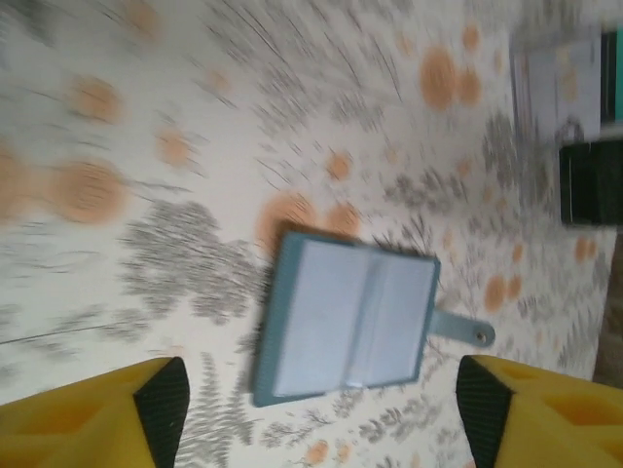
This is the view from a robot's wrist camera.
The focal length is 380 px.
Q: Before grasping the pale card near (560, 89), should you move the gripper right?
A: yes
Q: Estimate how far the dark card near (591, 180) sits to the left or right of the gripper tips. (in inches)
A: Approximately 10.4 in right.
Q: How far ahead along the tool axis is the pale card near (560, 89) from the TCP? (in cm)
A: Looks like 29.0 cm.
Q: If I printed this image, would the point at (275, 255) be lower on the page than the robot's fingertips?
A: No.
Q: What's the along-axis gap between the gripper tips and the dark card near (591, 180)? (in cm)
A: Still 28.2 cm.
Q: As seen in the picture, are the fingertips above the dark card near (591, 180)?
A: No.
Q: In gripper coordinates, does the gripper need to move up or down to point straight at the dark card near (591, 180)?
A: Move the gripper down.
